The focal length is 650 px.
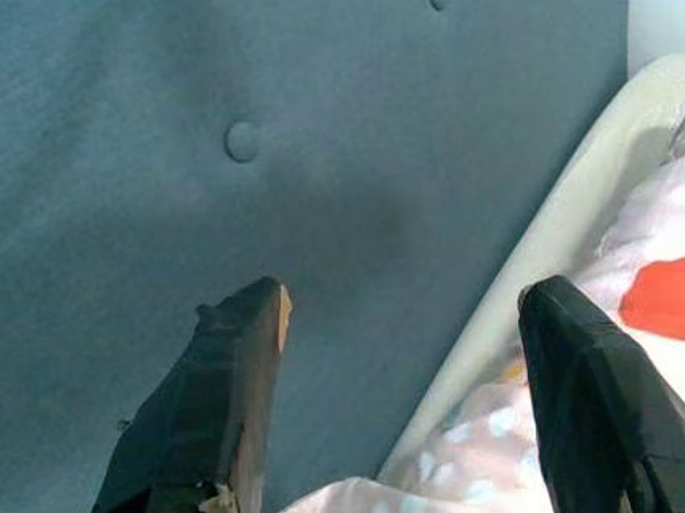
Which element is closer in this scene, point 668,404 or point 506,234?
point 668,404

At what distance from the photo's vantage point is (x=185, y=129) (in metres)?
0.284

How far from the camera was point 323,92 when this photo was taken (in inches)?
13.92

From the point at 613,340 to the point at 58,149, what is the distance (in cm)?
21.8

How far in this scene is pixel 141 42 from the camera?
0.847 ft

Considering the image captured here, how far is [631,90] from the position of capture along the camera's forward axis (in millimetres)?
768

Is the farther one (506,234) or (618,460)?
(506,234)

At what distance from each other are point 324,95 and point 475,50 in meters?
0.173

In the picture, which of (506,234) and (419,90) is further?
(506,234)

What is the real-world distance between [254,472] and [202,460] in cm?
1.5

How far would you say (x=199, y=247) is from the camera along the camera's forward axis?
11.99 inches

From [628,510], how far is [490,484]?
0.746ft

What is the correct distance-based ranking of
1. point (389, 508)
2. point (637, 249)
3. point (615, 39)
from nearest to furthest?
1. point (389, 508)
2. point (637, 249)
3. point (615, 39)

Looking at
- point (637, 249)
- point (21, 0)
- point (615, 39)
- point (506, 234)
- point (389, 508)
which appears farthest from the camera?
point (615, 39)

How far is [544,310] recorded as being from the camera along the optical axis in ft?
0.316

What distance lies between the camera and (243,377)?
78 millimetres

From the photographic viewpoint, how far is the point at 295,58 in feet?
1.091

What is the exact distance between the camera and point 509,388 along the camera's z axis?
0.331 meters

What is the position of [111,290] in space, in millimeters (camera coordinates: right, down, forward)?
(-97, 14, 271)

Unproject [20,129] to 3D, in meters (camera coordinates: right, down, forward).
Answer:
(-0.116, -0.046, 0.228)

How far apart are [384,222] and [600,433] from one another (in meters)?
0.343

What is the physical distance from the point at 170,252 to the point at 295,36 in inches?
5.13

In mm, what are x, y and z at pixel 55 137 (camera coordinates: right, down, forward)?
(-108, -45, 238)
